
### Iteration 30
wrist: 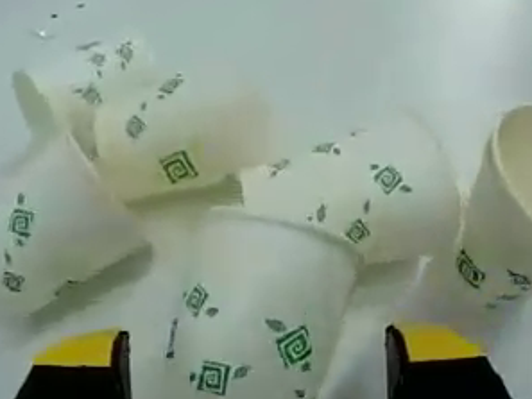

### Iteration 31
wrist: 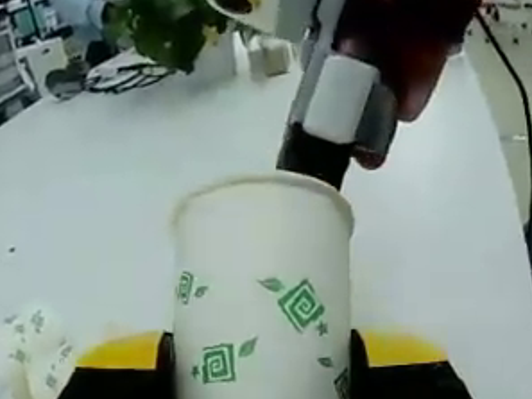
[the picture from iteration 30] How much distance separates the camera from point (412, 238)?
15.4 centimetres.
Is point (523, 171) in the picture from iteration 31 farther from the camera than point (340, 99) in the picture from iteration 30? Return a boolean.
True

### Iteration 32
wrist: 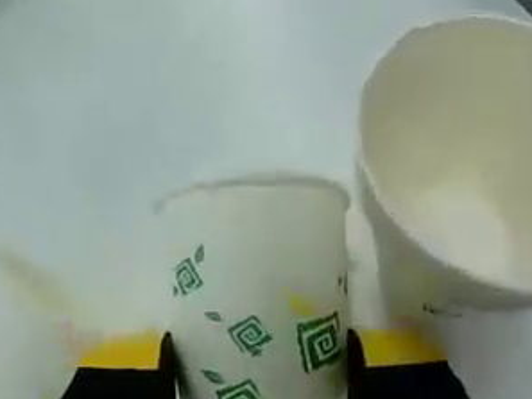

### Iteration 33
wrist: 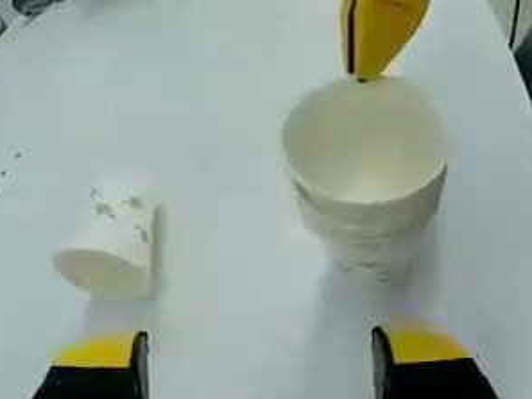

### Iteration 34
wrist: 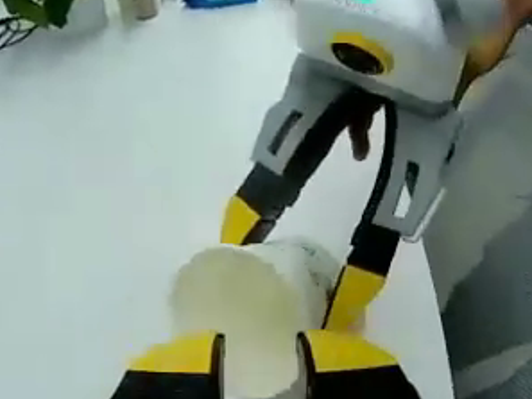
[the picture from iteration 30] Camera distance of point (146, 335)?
16.9 centimetres.
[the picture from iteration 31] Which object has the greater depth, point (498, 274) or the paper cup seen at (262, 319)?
Point (498, 274).

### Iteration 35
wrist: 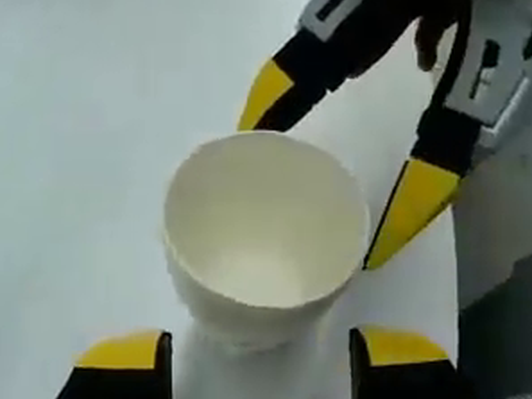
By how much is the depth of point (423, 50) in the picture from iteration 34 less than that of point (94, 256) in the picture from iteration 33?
12.8 centimetres.
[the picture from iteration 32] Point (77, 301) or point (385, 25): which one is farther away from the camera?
Point (385, 25).
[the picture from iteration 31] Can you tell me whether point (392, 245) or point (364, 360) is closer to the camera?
Point (364, 360).
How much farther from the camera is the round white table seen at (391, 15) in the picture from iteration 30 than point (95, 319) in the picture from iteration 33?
5.0 centimetres.
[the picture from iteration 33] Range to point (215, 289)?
26.9 centimetres.
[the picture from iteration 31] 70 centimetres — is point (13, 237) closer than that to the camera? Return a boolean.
True
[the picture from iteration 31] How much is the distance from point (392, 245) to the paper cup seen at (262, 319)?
29.0 centimetres.
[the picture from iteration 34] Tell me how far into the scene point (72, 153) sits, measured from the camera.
48.2 centimetres.
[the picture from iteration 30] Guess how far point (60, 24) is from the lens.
33.3 centimetres.
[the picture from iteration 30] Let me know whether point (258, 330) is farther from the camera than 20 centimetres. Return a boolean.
False
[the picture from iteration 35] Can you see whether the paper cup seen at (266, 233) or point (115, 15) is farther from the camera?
Point (115, 15).
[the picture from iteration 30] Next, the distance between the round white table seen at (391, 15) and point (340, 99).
14.9 centimetres.
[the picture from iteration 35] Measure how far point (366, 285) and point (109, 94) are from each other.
28.6 centimetres.
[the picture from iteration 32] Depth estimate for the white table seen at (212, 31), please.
24.8 centimetres.
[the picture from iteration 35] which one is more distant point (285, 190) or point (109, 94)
Point (109, 94).
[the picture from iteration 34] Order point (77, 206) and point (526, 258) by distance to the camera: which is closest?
Point (526, 258).
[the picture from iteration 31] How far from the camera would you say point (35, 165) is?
64.0 centimetres.
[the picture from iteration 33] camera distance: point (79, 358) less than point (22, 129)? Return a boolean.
True
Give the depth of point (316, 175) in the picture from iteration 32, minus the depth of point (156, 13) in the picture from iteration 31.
-47.4 centimetres.
